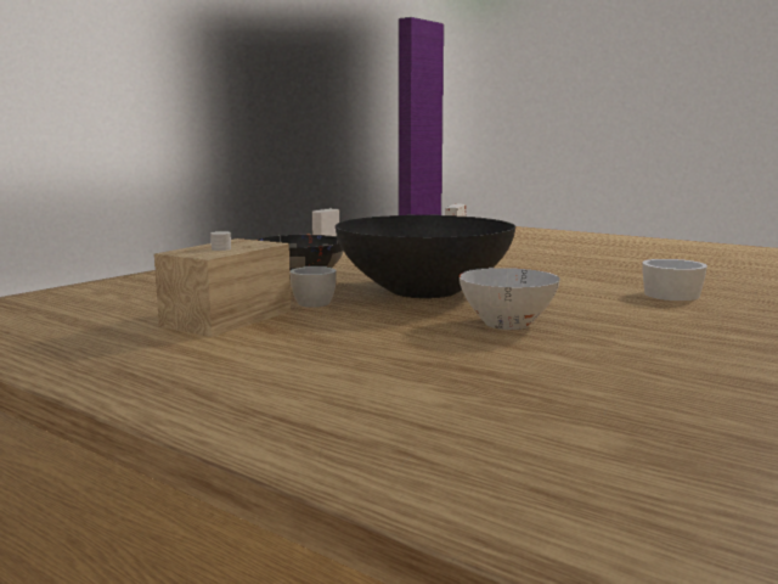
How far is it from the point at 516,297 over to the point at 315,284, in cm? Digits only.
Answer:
23.6
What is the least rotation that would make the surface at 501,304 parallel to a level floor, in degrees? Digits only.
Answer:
63
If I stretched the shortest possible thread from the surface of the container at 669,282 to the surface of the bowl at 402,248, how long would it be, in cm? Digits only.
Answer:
15.9
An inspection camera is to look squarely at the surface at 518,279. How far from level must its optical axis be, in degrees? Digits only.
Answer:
19
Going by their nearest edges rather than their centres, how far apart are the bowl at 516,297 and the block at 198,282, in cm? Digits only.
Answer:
18.7
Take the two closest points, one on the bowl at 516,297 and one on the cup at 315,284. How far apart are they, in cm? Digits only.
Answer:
15.3
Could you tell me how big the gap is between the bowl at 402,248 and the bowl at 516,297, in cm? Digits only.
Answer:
2.7
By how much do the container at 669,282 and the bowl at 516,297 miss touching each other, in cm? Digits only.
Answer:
17.2
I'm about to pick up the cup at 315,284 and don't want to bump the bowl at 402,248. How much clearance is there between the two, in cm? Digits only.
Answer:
2.5
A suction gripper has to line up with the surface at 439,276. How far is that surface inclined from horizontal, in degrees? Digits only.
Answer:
46
